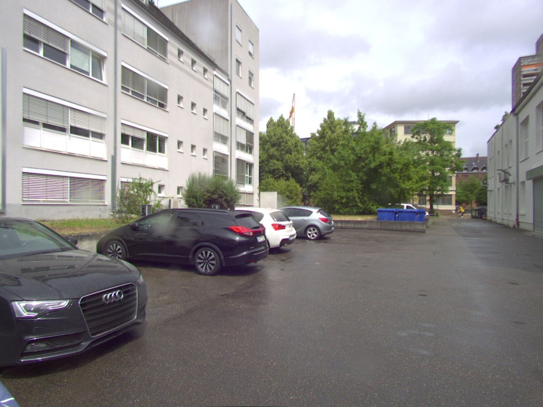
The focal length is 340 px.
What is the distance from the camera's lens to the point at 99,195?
1946 centimetres

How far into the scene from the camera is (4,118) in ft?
39.1

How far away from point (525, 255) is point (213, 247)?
1001 cm

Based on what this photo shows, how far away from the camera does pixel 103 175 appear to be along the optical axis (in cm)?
1646

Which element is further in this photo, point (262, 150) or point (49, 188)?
point (262, 150)

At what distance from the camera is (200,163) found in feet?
83.4

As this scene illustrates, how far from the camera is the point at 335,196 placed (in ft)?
91.6

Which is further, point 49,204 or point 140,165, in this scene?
point 140,165

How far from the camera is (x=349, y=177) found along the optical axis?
93.7ft

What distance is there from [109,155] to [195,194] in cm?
476

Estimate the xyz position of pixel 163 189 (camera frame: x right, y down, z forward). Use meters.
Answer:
(-6.90, -0.86, 21.25)

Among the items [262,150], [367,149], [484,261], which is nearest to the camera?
[484,261]

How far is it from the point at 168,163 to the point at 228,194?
17.9ft

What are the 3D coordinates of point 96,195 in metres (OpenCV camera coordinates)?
(-8.67, -0.40, 16.25)

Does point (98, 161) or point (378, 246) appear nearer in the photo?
point (378, 246)

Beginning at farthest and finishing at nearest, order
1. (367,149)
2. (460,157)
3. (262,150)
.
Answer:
(460,157) → (262,150) → (367,149)

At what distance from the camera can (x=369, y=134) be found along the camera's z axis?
2962cm

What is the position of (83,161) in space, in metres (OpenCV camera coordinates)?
(-8.81, -1.91, 15.27)

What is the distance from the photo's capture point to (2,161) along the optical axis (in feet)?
38.9

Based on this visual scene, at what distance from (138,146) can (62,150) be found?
8768mm

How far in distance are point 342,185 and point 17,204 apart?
880 inches

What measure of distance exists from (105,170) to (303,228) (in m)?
10.3

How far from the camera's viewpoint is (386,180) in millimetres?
28013
